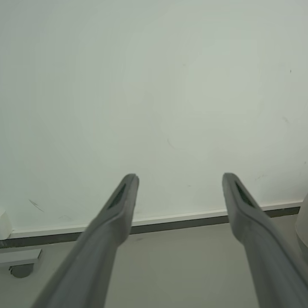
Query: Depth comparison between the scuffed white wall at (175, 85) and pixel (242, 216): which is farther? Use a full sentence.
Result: As for the scuffed white wall at (175, 85) and pixel (242, 216), the farther away is the scuffed white wall at (175, 85).
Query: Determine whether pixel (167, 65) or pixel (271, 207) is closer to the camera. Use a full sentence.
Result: Weighing pixel (167, 65) against pixel (271, 207) for camera distance, the nearer is pixel (167, 65).
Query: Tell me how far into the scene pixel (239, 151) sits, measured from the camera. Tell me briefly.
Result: Pixel (239, 151) lies at roughly 73.3 centimeters from the camera.
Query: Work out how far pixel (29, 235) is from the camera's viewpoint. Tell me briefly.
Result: The depth of pixel (29, 235) is 76.5 centimeters.
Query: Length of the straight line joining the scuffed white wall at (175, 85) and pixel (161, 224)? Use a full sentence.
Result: In the real scene, the scuffed white wall at (175, 85) and pixel (161, 224) are separated by 52.4 centimeters, point to point.
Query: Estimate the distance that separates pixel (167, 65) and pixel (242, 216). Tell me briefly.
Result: The straight-line distance between pixel (167, 65) and pixel (242, 216) is 60.8 centimeters.
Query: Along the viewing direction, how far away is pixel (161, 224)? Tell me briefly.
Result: The camera sees pixel (161, 224) at a depth of 81.6 centimeters.
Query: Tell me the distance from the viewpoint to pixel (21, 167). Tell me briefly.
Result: The distance from the camera to pixel (21, 167) is 69.1 centimeters.
